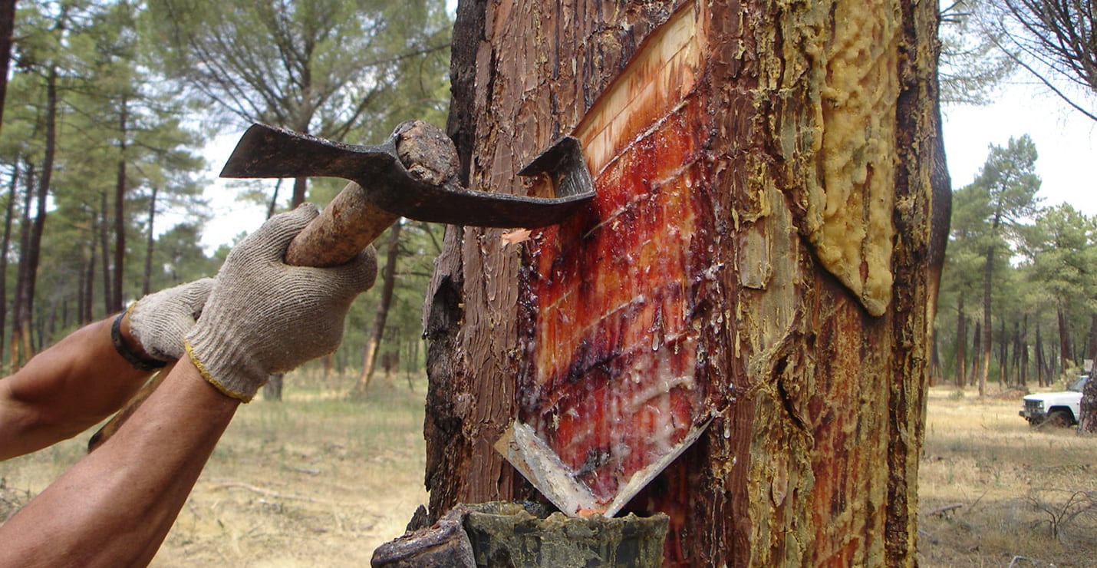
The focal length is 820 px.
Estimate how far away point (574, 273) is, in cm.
60.6
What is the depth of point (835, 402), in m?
0.509
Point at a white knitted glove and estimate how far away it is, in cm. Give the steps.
Location: (272, 308)
Edges: (202, 374), (371, 247)
Size in pixels = sqrt((371 - 202)^2 + (374 - 247)^2) = 211 px
Actual size ≈ 18.9 cm
Depth = focal length * actual size / size in pixels = 820 * 18.9 / 211 = 73.5 cm
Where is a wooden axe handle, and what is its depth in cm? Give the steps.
Location: (338, 229)
Edges: (88, 447), (446, 137)
Size in pixels = sqrt((446 - 88)^2 + (447 - 137)^2) = 474 px
Actual size ≈ 36.3 cm
Depth = focal length * actual size / size in pixels = 820 * 36.3 / 474 = 62.8 cm
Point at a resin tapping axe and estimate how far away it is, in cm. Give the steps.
Location: (390, 196)
Edges: (92, 437), (579, 152)
Size in pixels = sqrt((579 - 92)^2 + (437 - 152)^2) = 564 px
Actual size ≈ 38.3 cm
Depth = focal length * actual size / size in pixels = 820 * 38.3 / 564 = 55.7 cm
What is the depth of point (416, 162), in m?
0.544
